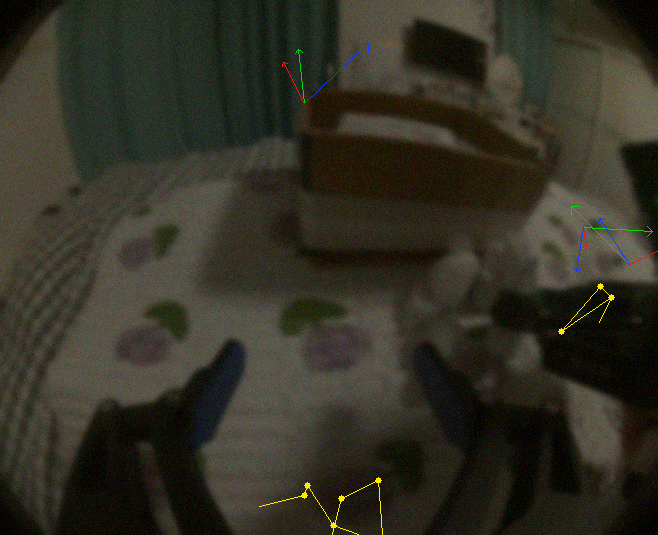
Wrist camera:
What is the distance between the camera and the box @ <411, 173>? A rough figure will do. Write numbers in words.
thirteen centimetres
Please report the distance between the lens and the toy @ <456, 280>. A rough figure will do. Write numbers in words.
seventeen centimetres
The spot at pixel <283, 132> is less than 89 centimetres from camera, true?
no
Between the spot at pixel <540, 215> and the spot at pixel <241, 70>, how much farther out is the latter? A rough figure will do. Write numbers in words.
one hundred eleven centimetres
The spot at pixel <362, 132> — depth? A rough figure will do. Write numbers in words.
nineteen centimetres
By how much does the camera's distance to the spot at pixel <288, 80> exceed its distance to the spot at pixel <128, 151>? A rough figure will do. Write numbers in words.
eighty-six centimetres
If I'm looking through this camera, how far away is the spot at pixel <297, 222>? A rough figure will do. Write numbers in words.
twenty-three centimetres
